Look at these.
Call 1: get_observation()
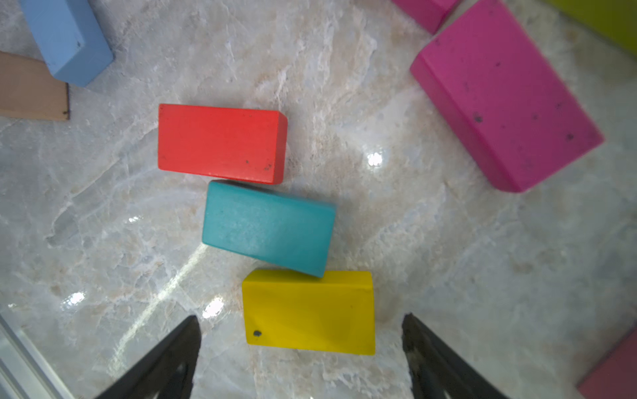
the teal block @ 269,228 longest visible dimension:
60 mm
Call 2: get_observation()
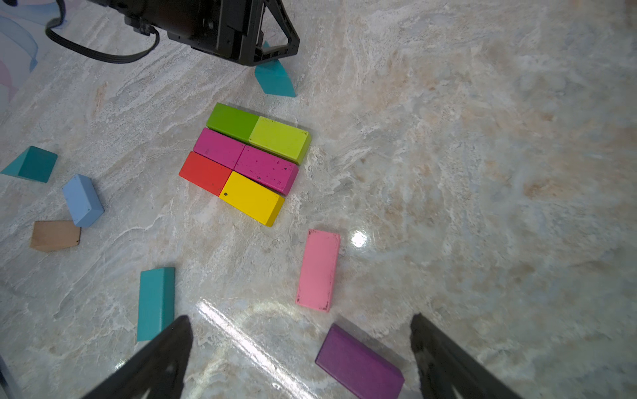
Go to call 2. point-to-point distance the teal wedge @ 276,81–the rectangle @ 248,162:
89 mm
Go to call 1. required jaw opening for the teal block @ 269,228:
30 mm
